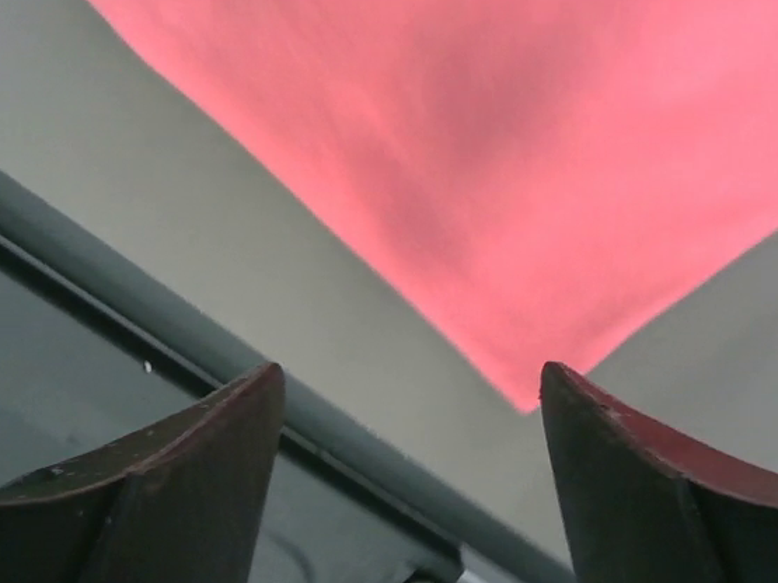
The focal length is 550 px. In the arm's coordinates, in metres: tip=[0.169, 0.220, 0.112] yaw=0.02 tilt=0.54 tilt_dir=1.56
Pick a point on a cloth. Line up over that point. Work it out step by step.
Cloth: at (547, 142)
Spot straight below the gripper: (409, 277)
Error right in the picture: about 0.053 m
Error up in the picture: about 0.056 m
Picture right, in the arm's axes = (cos(yaw), sin(yaw)) = (cos(0.02), sin(0.02)) = (1.000, 0.020)
Picture up, in the arm's axes = (-sin(yaw), cos(yaw)) = (-0.020, 1.000)
Move = error right * picture right + error up * picture up = 0.053 * (1.000, 0.020) + 0.056 * (-0.020, 1.000) = (0.052, 0.057) m
New position = tip + move = (0.169, 0.220) + (0.052, 0.057) = (0.221, 0.277) m
Length of the move = sqrt(0.052^2 + 0.057^2) = 0.077 m
Lined up already (within 0.02 m)? 0.077 >= 0.02, so no
